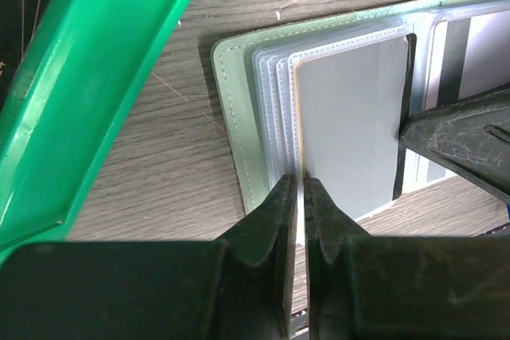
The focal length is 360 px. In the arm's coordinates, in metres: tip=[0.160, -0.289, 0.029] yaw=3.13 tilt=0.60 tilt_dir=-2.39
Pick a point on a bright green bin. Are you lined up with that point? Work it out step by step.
Bright green bin: pixel (18, 188)
Going straight down, the gripper lands at: (284, 167)
Gap right in the picture ~ -0.080 m
Gap up in the picture ~ 0.039 m (measured in the arm's xy plane; from this camera angle, the point appears below the landing spot)
Picture right, in the arm's axes = (cos(yaw), sin(yaw)) = (cos(3.13), sin(3.13)) = (-1.000, 0.012)
Picture up, in the arm's axes = (-sin(yaw), cos(yaw)) = (-0.012, -1.000)
Move = gap right * picture right + gap up * picture up = -0.080 * (-1.000, 0.012) + 0.039 * (-0.012, -1.000) = (0.080, -0.040) m
Goal = tip + move = (0.160, -0.289) + (0.080, -0.040) = (0.240, -0.329) m
Length of the move = sqrt(0.080**2 + (-0.040)**2) = 0.089 m
Lined up (within 0.02 m)? 0.089 >= 0.02, so no
